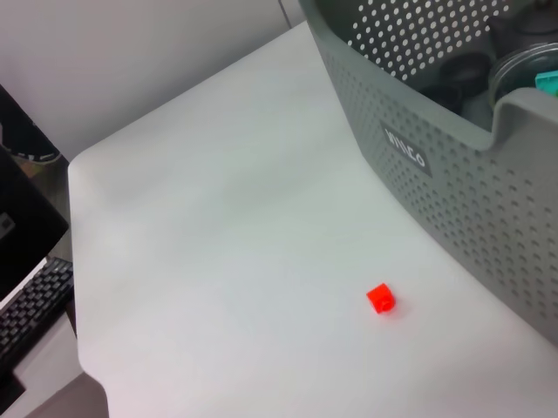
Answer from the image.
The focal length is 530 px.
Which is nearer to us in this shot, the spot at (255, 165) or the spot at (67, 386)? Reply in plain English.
In the comparison between the spot at (255, 165) and the spot at (67, 386), the closer to the camera is the spot at (255, 165).
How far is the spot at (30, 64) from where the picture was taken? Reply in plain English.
The depth at the spot at (30, 64) is 0.715 m.
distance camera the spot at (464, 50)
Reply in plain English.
Looking through the camera, the spot at (464, 50) is about 0.505 m away.
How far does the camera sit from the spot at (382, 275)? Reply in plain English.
In this image, the depth of the spot at (382, 275) is roughly 0.397 m.
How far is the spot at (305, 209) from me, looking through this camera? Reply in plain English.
Seen from the camera, the spot at (305, 209) lies at a depth of 0.483 m.
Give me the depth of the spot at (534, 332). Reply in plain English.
Relative to the camera, the spot at (534, 332) sits at a depth of 0.322 m.
